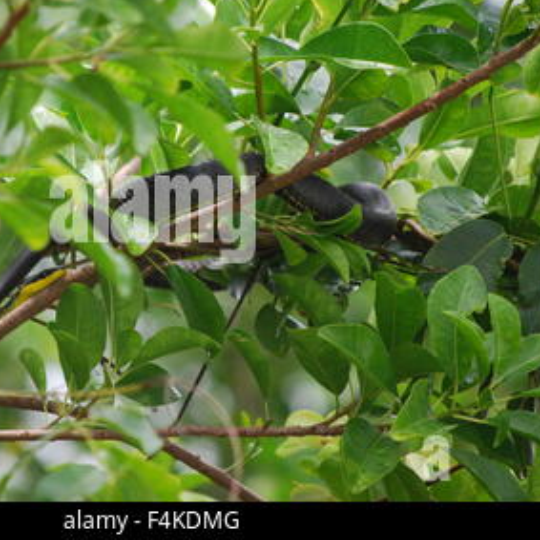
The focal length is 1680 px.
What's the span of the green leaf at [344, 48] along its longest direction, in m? 0.10
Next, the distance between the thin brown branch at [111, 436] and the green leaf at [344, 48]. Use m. 0.33
